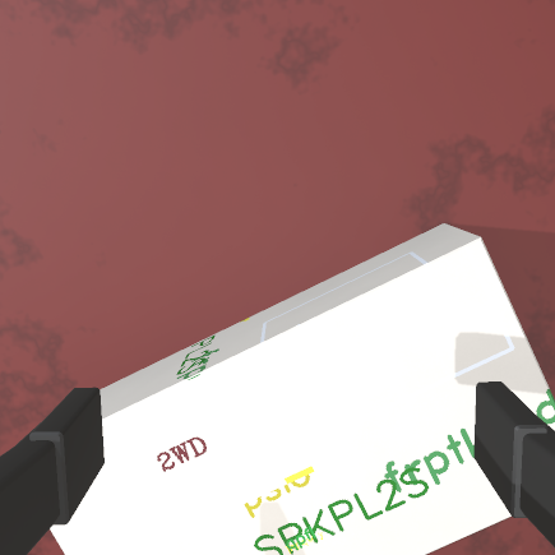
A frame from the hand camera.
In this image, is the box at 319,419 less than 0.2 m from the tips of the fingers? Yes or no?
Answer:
Yes.
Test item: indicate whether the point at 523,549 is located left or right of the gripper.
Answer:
Right.
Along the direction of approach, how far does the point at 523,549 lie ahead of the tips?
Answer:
Roughly 0.147 m.
